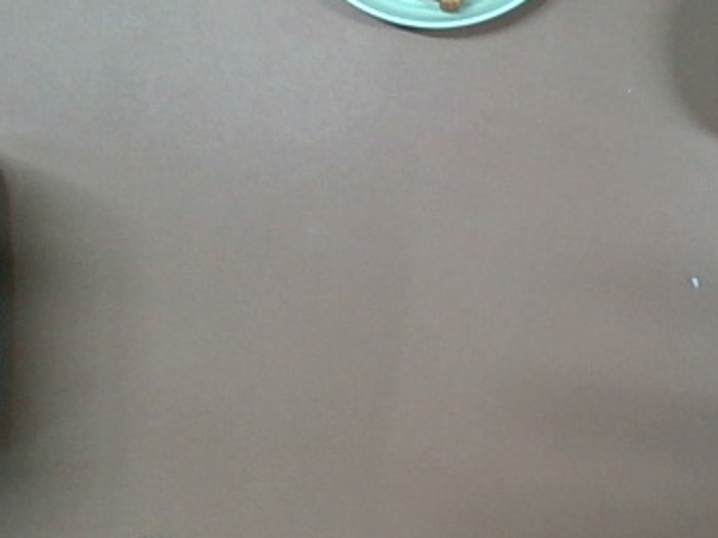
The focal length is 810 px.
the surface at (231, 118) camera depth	549 millimetres.
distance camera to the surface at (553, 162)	520 millimetres.
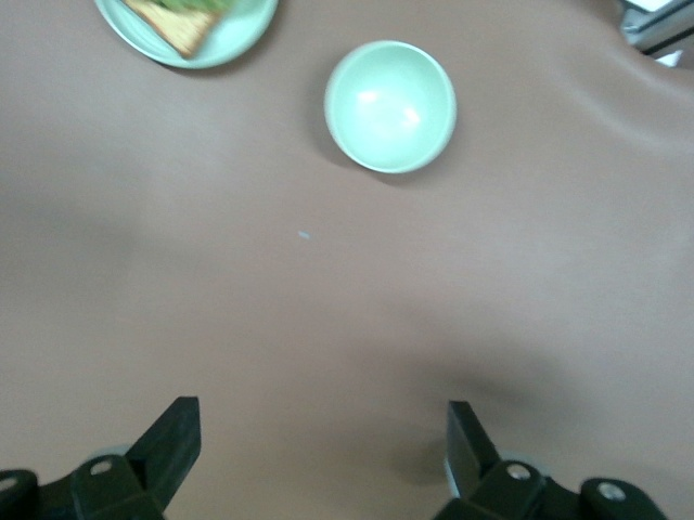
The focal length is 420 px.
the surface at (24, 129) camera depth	478 millimetres.
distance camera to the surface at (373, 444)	549 millimetres.
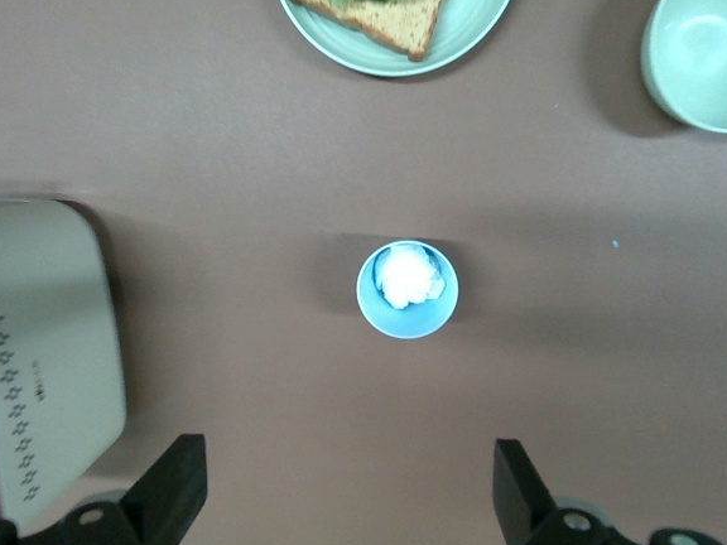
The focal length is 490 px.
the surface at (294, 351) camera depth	477 millimetres.
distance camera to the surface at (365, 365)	475 millimetres.
